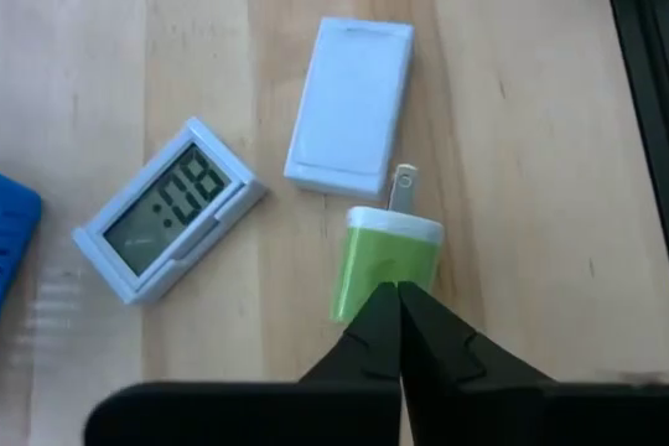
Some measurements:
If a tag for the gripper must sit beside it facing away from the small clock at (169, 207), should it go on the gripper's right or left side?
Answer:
right
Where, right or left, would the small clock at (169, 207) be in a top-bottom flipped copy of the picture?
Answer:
left
